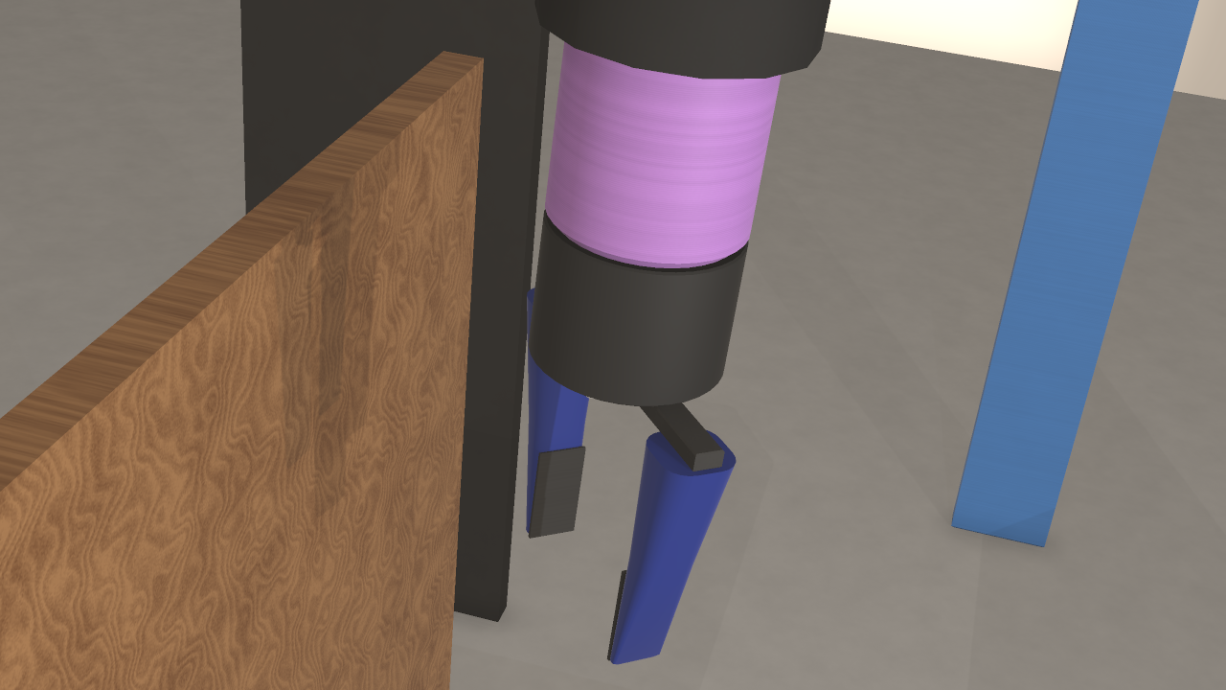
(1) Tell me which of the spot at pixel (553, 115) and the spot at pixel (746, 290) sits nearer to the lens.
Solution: Should be the spot at pixel (746, 290).
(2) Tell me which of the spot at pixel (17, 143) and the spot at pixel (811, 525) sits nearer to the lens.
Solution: Should be the spot at pixel (811, 525).
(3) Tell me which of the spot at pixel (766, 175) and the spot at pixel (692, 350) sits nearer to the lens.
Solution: Should be the spot at pixel (692, 350).
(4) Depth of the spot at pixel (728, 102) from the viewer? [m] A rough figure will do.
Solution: Somewhere near 0.4 m.
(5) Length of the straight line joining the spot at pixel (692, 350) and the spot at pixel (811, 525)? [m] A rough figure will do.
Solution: I'd say 1.8 m.
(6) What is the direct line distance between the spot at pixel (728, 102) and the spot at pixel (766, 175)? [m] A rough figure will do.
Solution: Around 3.0 m.
